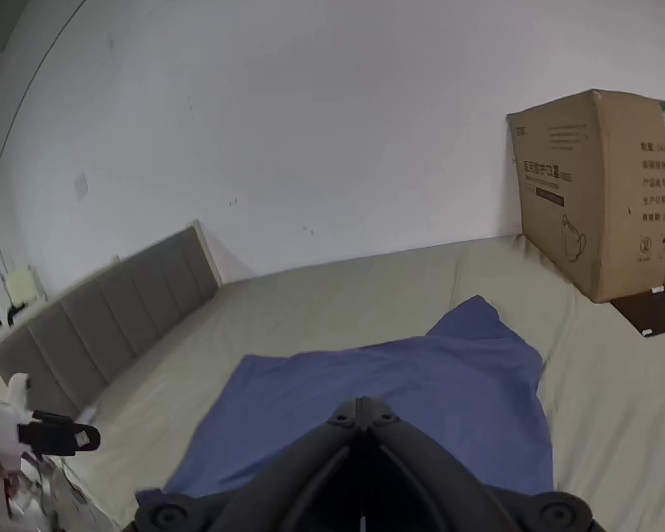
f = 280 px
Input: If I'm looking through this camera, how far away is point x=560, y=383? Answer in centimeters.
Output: 33.9 cm.
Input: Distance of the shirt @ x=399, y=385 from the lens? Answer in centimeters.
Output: 47.2 cm.
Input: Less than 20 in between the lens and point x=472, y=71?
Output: No.
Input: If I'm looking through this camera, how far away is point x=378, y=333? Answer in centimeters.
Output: 65.4 cm.
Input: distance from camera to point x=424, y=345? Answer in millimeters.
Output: 548 mm.
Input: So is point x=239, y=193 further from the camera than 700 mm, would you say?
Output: Yes.
